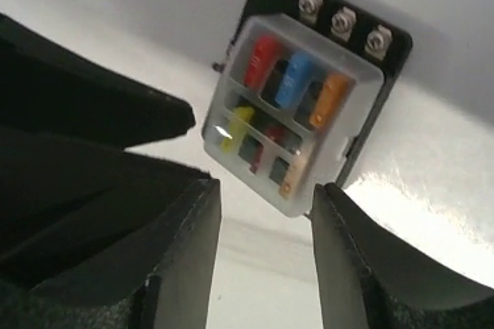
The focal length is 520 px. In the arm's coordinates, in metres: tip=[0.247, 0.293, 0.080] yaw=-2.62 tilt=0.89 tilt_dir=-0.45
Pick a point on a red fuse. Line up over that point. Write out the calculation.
Red fuse: pixel (266, 48)
Going straight down, the gripper lands at: (335, 159)
Offset right in the picture ≈ -0.023 m
Offset up in the picture ≈ 0.040 m
Picture right, in the arm's axes = (cos(yaw), sin(yaw)) = (cos(-2.62), sin(-2.62)) = (-0.867, -0.498)
Picture up, in the arm's axes = (-sin(yaw), cos(yaw)) = (0.498, -0.867)
Move = offset right × picture right + offset up × picture up = -0.023 × (-0.867, -0.498) + 0.040 × (0.498, -0.867) = (0.040, -0.023) m
Goal = tip + move = (0.247, 0.293) + (0.040, -0.023) = (0.287, 0.270) m
Length of the move = √(0.040² + (-0.023)²) = 0.046 m
Lined up already (within 0.02 m)? 0.046 ≥ 0.02, so no
